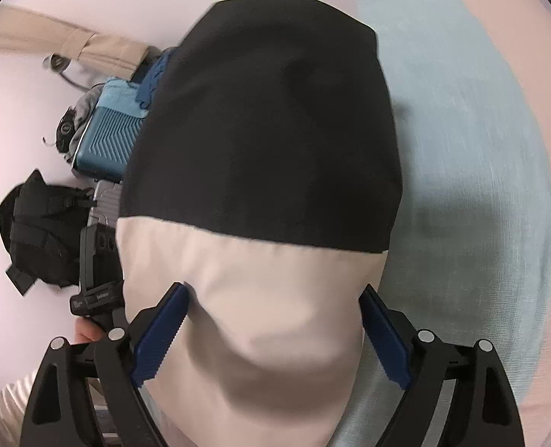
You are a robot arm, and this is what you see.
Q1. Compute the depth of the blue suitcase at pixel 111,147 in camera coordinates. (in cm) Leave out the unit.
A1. 59.4

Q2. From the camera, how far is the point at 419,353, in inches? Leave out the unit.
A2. 2.4

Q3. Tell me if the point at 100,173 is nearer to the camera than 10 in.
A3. nope

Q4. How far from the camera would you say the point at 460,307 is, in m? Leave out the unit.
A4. 0.107

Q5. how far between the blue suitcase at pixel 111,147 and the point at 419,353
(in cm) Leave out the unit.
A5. 84.1

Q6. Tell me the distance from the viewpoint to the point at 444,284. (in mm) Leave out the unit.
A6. 119

